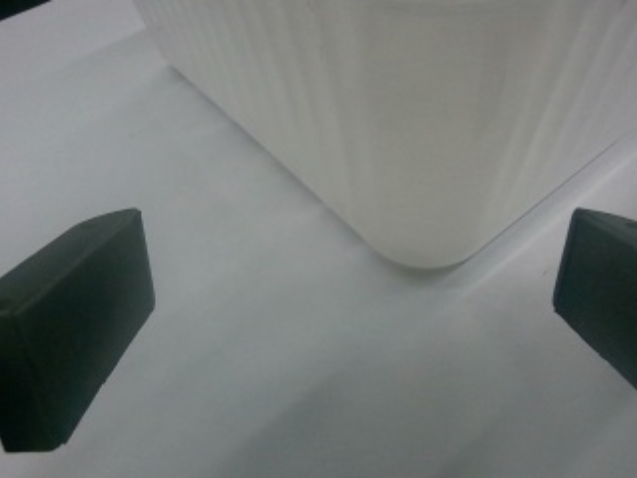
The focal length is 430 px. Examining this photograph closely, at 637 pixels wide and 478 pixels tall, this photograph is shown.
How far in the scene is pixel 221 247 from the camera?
6.66 inches

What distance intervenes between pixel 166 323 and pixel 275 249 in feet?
0.153

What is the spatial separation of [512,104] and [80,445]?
0.149 meters

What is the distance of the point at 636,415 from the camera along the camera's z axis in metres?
0.111

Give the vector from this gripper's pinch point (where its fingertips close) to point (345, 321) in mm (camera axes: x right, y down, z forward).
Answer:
(-3, 25, 30)

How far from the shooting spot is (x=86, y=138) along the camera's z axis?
0.232 m

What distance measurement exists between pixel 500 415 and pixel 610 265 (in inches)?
2.33

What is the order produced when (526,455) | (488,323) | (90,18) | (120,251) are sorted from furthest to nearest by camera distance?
(90,18) → (488,323) → (526,455) → (120,251)

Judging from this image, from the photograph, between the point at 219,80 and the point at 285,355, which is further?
the point at 219,80

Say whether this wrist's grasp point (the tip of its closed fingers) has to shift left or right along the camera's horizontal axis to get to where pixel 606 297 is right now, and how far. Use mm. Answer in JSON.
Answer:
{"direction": "right", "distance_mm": 41}

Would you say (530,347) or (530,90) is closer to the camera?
(530,90)

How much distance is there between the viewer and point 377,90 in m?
0.088

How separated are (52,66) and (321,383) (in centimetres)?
28.8

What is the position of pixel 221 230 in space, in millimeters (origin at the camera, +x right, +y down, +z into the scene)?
(-39, -4, 175)

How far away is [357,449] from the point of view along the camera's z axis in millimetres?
117

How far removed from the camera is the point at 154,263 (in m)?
0.170

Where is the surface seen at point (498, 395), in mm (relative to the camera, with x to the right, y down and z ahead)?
(51, 44, 120)

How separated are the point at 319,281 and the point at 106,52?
24.3 centimetres

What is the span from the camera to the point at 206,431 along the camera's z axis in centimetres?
12.7

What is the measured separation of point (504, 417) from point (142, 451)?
0.104 m

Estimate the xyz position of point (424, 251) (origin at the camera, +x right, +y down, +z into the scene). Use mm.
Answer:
(32, 4, 129)

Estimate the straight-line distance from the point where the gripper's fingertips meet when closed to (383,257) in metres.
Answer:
0.045

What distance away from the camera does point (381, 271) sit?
0.151 m

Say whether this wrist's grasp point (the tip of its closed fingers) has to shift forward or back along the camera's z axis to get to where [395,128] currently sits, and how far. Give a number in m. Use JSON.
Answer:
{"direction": "back", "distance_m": 0.018}

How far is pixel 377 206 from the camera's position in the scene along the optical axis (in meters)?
0.123

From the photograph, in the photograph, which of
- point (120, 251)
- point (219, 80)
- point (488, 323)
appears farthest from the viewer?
point (219, 80)
